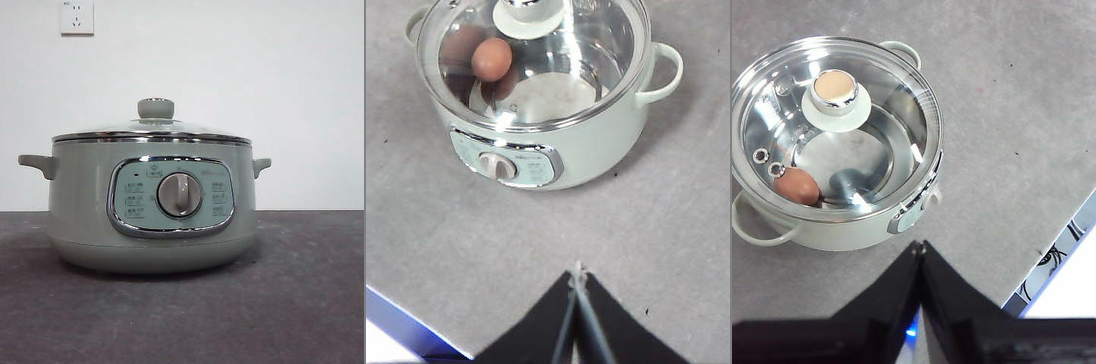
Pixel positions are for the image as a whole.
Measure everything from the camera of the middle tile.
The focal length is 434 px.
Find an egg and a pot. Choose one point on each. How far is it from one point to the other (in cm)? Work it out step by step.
Egg: at (492, 58), depth ≈ 50.4 cm
Pot: at (540, 72), depth ≈ 54.8 cm
Gap across the image ≈ 5.0 cm
Depth gap = 54.8 - 50.4 = 4.4 cm
Total distance = √(gap across the image² + depth gap²) = √(5.0² + 4.4²) = 6.7 cm
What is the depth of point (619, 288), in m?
0.460
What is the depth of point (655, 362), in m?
0.081
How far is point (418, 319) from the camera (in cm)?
46.0
